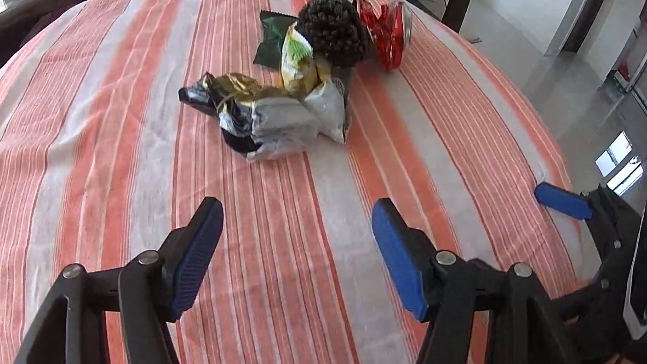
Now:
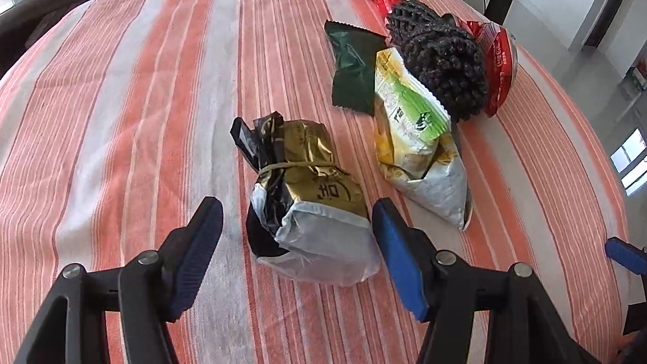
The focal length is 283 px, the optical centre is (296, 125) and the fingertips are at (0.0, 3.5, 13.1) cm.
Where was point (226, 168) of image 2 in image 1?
[173, 101]
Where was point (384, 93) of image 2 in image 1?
[283, 48]
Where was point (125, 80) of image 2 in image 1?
[111, 55]
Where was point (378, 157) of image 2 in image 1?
[279, 93]
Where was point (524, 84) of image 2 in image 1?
[438, 52]
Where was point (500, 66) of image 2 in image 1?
[393, 29]
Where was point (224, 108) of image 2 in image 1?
[178, 68]
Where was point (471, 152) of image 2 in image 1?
[368, 97]
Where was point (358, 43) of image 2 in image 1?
[281, 24]
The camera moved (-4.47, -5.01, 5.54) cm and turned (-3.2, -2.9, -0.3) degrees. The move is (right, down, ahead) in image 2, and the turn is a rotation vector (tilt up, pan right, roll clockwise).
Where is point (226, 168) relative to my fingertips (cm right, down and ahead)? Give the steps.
In image 1: (173, 101)
Lens distortion: small
Without the rotation = (173, 101) rotated by (3.2, 2.9, 0.3) degrees = (189, 85)
Shift in y = 85 - 168 = -83 px
Pixels from centre = 85 - 125 = -40 px
Depth = (focal length · move down - pixels from centre · move ahead) / shift = (283 · (-5.01) - (-40) · 5.54) / (-83) = (-1417.83 - (-221.6)) / (-83) = -1196.23 / (-83) = 14.4 cm
Right of the camera = (x - centre x) · depth / focal length = (226 - 296) · 14.4 / 283 = -3.6 cm
Down from the camera = (y - centre y) · depth / focal length = (168 - 125) · 14.4 / 283 = 2.2 cm
From the fingertips = (right, down, depth) - fingertips = (-3.6, 2.2, 14.4) - (0.0, 3.5, 13.1) = (-3.6, -1.3, 1.3) cm
Between the fingers? no
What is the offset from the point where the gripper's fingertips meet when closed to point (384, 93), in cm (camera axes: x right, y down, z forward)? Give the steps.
In image 1: (283, 48)
Lens distortion: small
Without the rotation = (283, 48) rotated by (3.2, 2.9, 0.3) degrees = (298, 31)
Shift in x = 298 - 384 = -86 px
Pixels from centre = 298 - 296 = 2 px
Depth = (focal length · move right - pixels from centre · move ahead) / shift = (283 · (-4.47) - 2 · 5.54) / (-86) = (-1265.01 - 11.08) / (-86) = -1276.09 / (-86) = 14.8 cm
Right of the camera ≈ 4.9 cm
Down from the camera ≈ -1.7 cm
From the fingertips = (right, down, depth) - fingertips = (4.9, -1.7, 14.8) - (0.0, 3.5, 13.1) = (4.9, -5.2, 1.7) cm
Between the fingers? no
